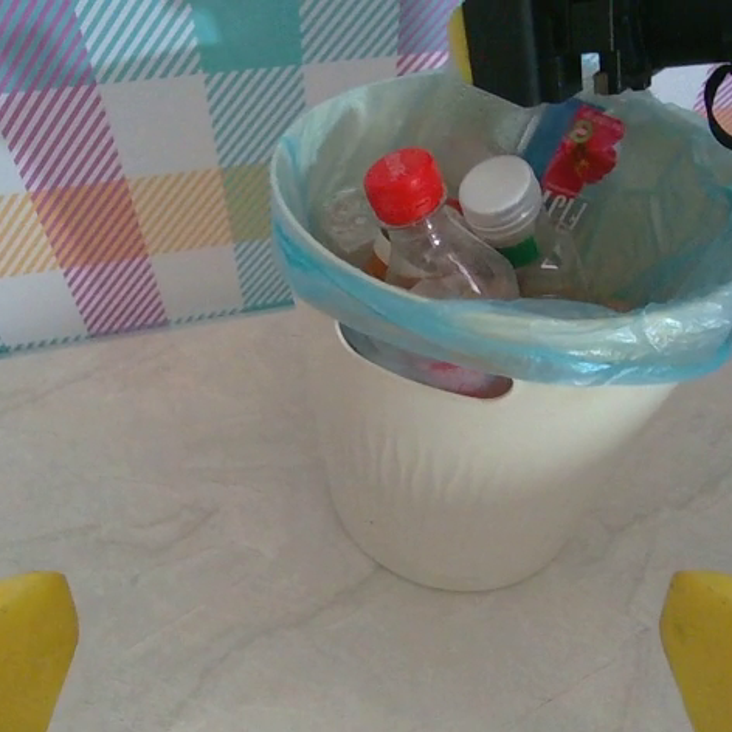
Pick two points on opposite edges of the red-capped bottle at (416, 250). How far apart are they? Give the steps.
Actual span ≈ 3.9 cm
Endpoints: (387, 272), (457, 221)
Span in pixels = sqrt((457 - 387)^2 + (272 - 221)^2) = 87 px
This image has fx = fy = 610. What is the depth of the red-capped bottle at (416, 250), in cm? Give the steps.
Distance from the camera = focal length * actual span / span in pixels = 610 * 3.9 / 87 = 27.3 cm
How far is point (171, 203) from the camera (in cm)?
59.9
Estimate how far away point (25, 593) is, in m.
0.081
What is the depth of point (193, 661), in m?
0.436
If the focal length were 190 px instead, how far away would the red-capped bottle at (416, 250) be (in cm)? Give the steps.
Distance from the camera = focal length * actual span / span in pixels = 190 * 3.9 / 87 = 8.5 cm
